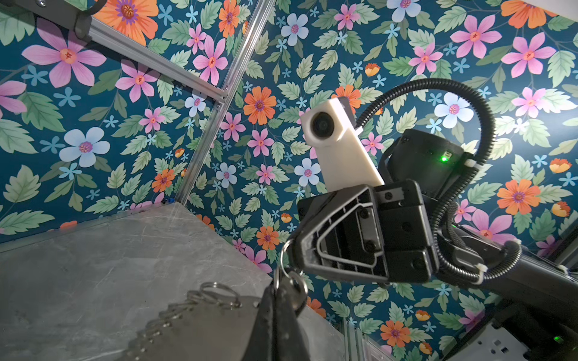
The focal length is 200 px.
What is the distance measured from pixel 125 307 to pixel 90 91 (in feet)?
1.289

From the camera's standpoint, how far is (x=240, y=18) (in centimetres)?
60.2

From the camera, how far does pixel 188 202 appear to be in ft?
2.695

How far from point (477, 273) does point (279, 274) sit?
0.220 m

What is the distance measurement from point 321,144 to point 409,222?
90mm

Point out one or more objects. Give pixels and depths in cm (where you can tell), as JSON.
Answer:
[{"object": "thin wire ring", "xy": [281, 254]}, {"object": "small silver key", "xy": [297, 289], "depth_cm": 10.5}]

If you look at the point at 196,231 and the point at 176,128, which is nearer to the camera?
the point at 176,128

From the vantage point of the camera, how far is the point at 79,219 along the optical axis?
19.29 inches

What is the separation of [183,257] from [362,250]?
0.538 m

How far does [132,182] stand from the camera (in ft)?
1.887

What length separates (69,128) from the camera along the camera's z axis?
385 millimetres

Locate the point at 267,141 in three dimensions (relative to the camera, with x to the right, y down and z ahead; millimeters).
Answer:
(-33, -135, 703)

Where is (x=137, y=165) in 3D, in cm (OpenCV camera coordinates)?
(-38.9, -4.7, 56.4)

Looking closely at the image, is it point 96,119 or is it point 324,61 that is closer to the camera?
point 96,119

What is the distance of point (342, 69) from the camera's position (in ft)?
2.001

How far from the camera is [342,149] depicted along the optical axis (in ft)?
0.586

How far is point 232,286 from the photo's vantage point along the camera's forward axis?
21.97 inches

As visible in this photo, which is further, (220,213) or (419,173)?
(220,213)
